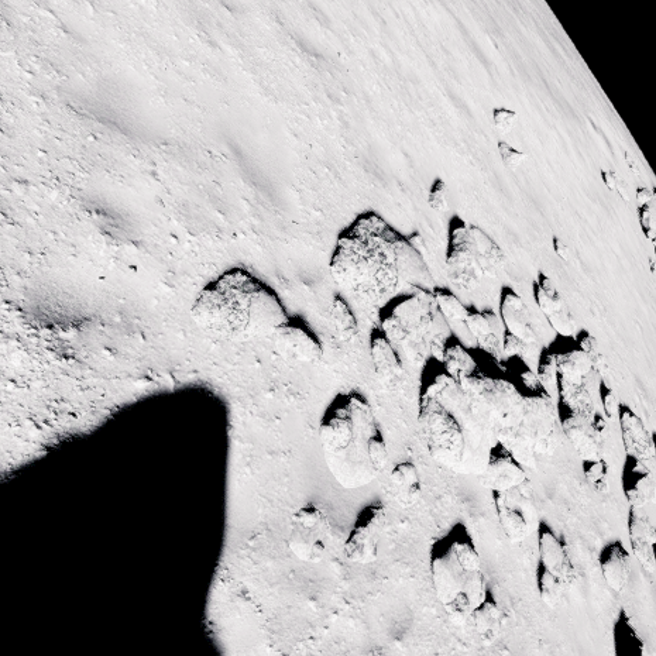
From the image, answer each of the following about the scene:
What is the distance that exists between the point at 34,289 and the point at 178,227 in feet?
5.10

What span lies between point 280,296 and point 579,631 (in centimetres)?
730

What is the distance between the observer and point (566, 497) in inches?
328

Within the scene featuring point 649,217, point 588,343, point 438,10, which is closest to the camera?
point 588,343

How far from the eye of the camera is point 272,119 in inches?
246

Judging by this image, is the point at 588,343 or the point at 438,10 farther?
the point at 438,10

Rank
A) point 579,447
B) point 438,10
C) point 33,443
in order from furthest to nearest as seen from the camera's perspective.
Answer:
point 438,10 → point 579,447 → point 33,443

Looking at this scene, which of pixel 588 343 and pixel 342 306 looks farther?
pixel 588 343

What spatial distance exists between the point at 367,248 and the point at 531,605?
5760mm

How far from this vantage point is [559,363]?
9.27 metres

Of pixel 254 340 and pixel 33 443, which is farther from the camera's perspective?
pixel 254 340

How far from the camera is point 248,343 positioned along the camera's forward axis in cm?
478

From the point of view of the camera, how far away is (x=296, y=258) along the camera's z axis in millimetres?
5673

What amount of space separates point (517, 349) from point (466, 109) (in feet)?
19.3

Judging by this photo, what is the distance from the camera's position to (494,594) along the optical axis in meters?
6.24

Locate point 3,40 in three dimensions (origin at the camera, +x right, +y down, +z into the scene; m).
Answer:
(-2.98, -2.63, 4.06)

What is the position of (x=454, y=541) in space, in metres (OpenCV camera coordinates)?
(1.64, 2.78, 5.88)

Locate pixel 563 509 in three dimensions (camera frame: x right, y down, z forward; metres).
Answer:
(4.15, 3.24, 8.14)

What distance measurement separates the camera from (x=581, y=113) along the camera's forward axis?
16.9 meters

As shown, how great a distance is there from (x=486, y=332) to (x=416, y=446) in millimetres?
2841

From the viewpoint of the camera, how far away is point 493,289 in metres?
8.88

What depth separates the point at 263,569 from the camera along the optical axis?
4.11 metres

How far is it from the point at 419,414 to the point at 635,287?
39.9ft
